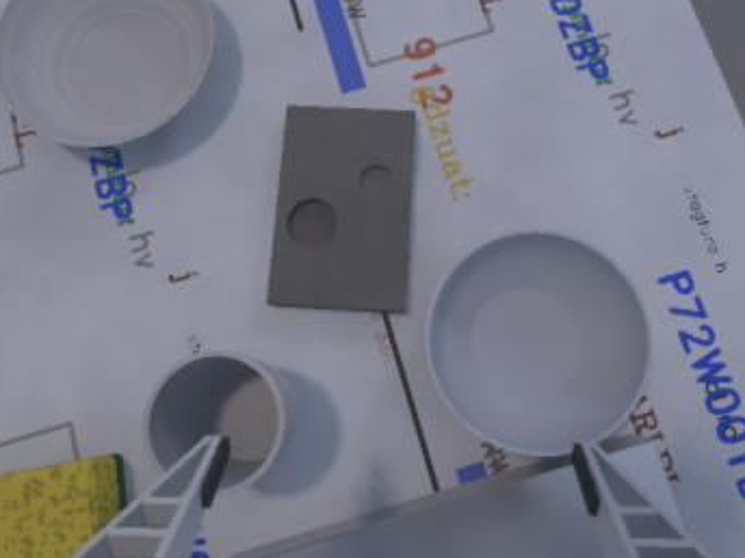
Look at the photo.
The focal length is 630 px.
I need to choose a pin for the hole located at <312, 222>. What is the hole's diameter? 2.2 cm
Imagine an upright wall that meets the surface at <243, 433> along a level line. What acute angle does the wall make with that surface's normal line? 0 deg
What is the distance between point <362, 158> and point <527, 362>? 11.2 cm
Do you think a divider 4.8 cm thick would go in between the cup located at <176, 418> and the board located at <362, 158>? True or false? False
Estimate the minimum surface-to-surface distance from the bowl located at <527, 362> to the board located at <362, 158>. 1.4 cm
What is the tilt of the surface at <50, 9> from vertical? 48 deg
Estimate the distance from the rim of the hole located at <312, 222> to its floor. 0.5 cm
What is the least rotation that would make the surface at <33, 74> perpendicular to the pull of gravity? 41 deg
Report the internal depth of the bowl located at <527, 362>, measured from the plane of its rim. 2.8 cm
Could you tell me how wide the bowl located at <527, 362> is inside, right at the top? 8.2 cm
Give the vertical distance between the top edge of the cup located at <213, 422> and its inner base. 4.7 cm
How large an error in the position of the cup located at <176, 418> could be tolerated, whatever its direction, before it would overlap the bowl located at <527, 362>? 5.1 cm
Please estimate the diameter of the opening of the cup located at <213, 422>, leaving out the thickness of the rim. 4.4 cm
